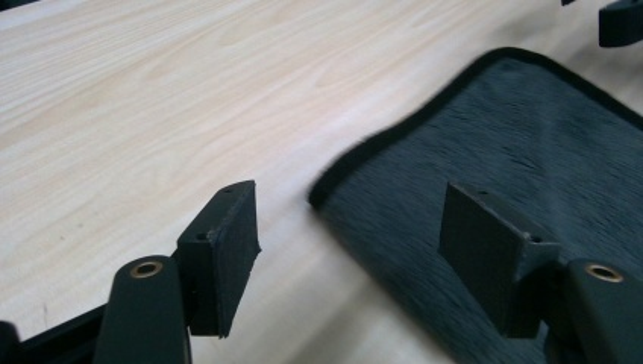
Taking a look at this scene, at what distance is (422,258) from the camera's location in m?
0.138

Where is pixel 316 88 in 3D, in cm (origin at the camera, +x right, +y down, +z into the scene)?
(-0.3, -5.6, 19.6)

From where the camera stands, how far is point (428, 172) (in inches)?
6.27

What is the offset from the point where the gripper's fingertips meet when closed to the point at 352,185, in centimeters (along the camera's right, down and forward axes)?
(0.5, -0.6, 4.2)

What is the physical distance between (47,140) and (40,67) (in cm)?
6.0

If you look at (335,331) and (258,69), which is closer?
(335,331)

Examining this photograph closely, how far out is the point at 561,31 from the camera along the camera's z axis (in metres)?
0.252

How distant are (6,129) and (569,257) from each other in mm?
271

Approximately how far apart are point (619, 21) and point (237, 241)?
0.209m

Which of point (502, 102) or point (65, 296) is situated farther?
point (502, 102)

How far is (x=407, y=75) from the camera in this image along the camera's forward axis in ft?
0.687

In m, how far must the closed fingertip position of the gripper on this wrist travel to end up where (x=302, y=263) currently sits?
0.040

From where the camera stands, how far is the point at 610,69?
0.229 meters

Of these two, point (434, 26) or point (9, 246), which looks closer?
point (9, 246)

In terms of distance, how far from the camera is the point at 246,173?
0.160m

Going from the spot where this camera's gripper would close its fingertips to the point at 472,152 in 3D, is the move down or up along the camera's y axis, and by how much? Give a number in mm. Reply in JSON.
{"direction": "up", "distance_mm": 23}

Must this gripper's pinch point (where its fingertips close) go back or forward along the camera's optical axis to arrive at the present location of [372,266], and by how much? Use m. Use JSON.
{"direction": "forward", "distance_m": 0.024}

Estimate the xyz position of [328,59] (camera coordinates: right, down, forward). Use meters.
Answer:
(0.004, -0.079, 0.212)

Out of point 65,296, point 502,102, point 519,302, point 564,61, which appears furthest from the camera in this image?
point 564,61

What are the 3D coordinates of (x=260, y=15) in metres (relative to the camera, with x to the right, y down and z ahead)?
(-0.044, -0.118, 0.233)

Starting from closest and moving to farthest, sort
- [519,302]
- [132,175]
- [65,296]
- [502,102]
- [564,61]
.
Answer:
[519,302] < [65,296] < [132,175] < [502,102] < [564,61]

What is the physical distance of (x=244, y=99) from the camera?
18.7 centimetres

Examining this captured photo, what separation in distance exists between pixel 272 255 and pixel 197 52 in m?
0.144

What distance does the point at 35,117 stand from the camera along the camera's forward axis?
0.558 ft

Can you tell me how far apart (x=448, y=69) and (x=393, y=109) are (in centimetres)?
5.8

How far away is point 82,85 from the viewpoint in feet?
0.605

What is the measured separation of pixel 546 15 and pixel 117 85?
317mm
